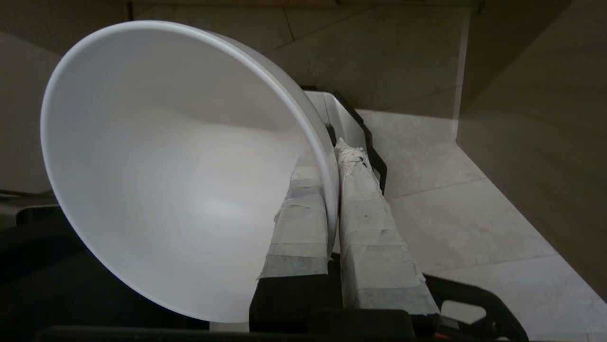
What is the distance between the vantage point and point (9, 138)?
930mm

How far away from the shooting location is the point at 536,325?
3.825 feet

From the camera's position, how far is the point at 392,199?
1182 millimetres

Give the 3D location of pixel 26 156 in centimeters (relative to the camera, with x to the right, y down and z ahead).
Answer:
(-90.3, -5.3, 97.9)

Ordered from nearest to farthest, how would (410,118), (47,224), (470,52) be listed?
(47,224), (470,52), (410,118)

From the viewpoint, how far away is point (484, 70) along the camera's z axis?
0.750 metres

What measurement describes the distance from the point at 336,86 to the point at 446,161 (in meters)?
0.477

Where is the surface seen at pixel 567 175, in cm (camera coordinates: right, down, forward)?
(32.0, 0.3, 37.1)

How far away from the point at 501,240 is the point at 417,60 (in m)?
0.720

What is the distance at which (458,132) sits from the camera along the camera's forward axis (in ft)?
3.334

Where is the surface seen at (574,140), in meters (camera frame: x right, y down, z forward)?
(0.320, -0.039, 0.360)

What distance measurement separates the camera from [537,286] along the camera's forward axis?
3.693 ft

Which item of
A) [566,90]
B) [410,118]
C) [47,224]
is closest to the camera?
[47,224]

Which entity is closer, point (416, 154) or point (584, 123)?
point (584, 123)

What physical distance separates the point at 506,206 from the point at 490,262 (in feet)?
0.776

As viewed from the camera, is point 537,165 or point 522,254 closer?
point 537,165

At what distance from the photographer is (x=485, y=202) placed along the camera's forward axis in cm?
109.3

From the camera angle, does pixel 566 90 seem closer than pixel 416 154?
Yes

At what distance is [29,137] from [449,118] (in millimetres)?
1390

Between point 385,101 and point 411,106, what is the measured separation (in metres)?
0.091

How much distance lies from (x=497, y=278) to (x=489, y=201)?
12.46 inches

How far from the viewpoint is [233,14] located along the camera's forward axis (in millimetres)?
1157

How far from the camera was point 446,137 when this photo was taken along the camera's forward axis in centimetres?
106.7
